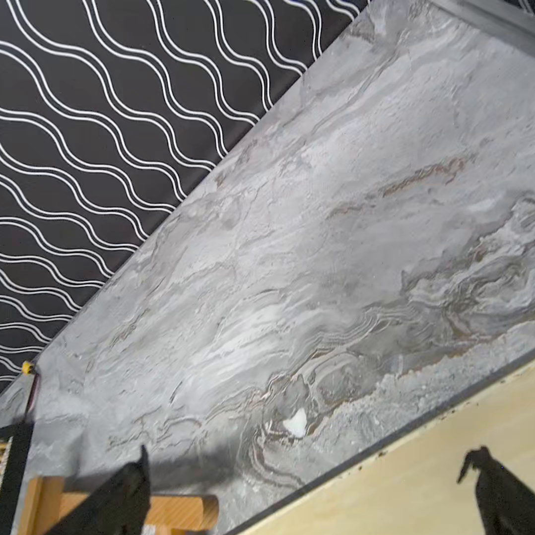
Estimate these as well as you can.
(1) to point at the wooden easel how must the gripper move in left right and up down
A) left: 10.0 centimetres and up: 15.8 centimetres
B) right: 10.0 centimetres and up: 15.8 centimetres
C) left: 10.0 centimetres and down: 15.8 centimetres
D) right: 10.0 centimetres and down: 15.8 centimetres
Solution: C) left: 10.0 centimetres and down: 15.8 centimetres
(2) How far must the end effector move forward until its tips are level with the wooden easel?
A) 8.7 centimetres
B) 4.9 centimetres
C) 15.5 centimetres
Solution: A) 8.7 centimetres
